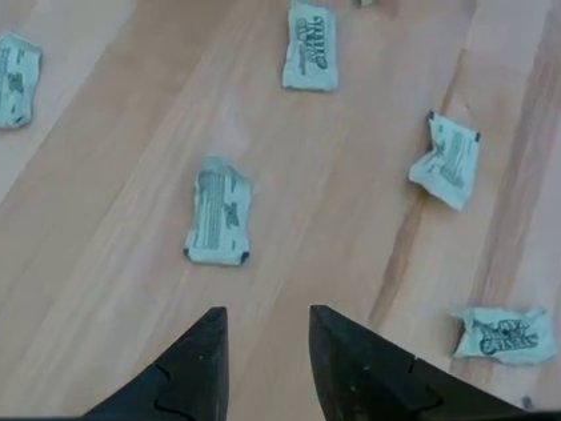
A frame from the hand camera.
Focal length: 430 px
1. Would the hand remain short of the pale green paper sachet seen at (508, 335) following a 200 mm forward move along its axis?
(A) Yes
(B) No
(B) No
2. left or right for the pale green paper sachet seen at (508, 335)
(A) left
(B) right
(B) right
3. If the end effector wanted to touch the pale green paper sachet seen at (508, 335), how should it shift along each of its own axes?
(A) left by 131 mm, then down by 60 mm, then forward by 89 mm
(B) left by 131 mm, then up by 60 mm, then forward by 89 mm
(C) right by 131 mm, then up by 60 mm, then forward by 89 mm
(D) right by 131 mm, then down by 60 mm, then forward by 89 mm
(D) right by 131 mm, then down by 60 mm, then forward by 89 mm
